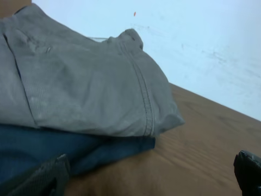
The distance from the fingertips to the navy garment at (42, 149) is 4.6 inches.
